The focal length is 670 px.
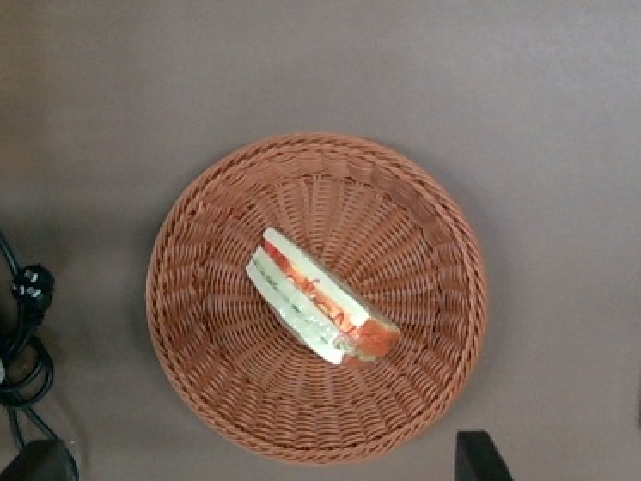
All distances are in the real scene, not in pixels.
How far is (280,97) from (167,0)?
0.432 feet

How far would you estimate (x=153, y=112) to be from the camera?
2.007ft

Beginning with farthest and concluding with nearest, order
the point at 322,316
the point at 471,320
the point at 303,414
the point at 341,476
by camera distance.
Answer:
the point at 341,476, the point at 303,414, the point at 471,320, the point at 322,316

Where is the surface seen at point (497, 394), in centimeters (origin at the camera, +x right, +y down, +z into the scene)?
(16.9, 14.6, 63.1)

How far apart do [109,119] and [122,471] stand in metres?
0.347

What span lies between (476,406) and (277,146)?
0.310 meters

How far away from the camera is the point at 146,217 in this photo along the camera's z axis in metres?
0.630

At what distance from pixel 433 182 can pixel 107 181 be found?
0.990 ft

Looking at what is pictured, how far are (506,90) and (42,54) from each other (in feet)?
1.379

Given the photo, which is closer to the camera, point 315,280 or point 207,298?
point 315,280

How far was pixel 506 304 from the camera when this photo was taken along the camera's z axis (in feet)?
2.020

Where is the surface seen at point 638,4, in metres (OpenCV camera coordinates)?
(0.276, -0.205, 0.559)

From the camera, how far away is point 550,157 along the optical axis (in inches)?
23.17

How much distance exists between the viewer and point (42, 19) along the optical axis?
606 millimetres

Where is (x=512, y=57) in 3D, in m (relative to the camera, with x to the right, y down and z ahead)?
(0.170, -0.162, 0.576)

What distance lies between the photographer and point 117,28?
1.973ft

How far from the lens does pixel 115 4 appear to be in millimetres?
598

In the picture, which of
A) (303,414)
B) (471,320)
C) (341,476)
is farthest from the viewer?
(341,476)

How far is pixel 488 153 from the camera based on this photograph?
59.3 cm

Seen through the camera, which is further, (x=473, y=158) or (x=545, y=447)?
(x=545, y=447)

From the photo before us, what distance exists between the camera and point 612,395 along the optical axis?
622 mm

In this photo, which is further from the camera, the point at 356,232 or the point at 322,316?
the point at 356,232

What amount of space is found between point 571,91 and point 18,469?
0.555m
